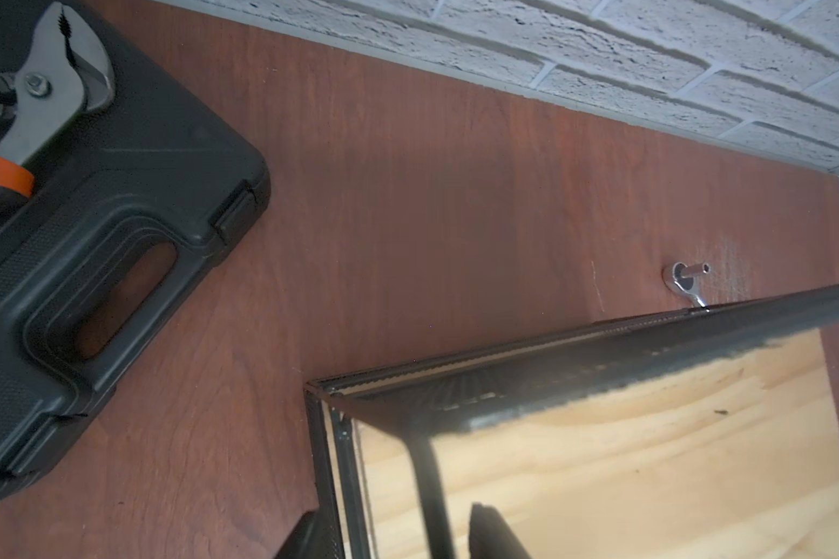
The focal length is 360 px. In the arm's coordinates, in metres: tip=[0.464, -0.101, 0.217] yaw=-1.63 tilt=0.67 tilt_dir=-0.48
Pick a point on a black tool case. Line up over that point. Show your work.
Black tool case: at (59, 263)
Spot straight below the gripper: (403, 514)
Gap right in the image ≈ -0.145 m
Gap up in the image ≈ 0.086 m
Image right, in the arm's axes = (cos(yaw), sin(yaw)) = (cos(-1.63), sin(-1.63)) = (-0.059, -0.998)
Image up, in the arm's axes = (-sin(yaw), cos(yaw)) = (0.998, -0.059)
Move = gap right * image right + gap up * image up = -0.145 * (-0.059, -0.998) + 0.086 * (0.998, -0.059) = (0.094, 0.140) m
Target = tip + move = (0.464, -0.101) + (0.094, 0.140) = (0.558, 0.039) m
Distance to move = sqrt(0.094^2 + 0.140^2) = 0.169 m
Lined up already (within 0.02 m)? 0.169 >= 0.02, so no
